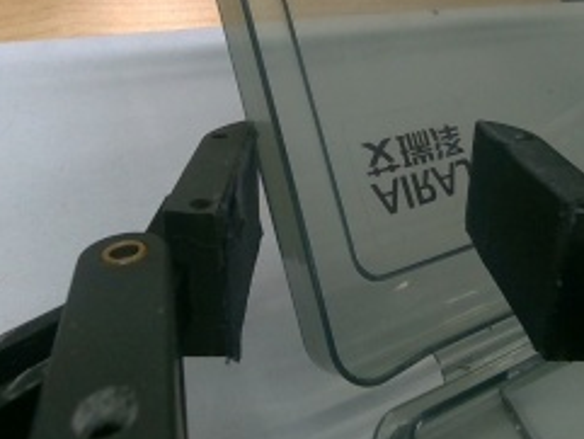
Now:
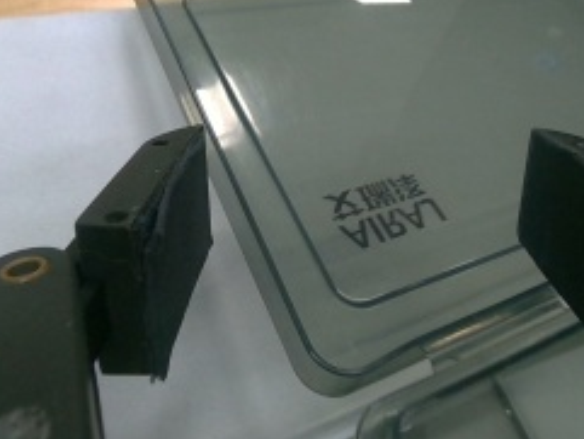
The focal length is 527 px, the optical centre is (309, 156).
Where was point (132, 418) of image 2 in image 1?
hidden
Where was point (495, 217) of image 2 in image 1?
hidden
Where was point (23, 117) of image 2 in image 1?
[45, 133]
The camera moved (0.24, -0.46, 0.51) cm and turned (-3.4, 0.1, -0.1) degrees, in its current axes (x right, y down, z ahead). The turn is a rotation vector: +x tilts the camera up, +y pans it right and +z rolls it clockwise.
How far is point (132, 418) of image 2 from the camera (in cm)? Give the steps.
Match in image 1: hidden, so can't triangulate
Estimated depth ~ 9.9 cm
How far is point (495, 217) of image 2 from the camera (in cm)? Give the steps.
Match in image 1: hidden, so can't triangulate
Estimated depth ~ 14.5 cm
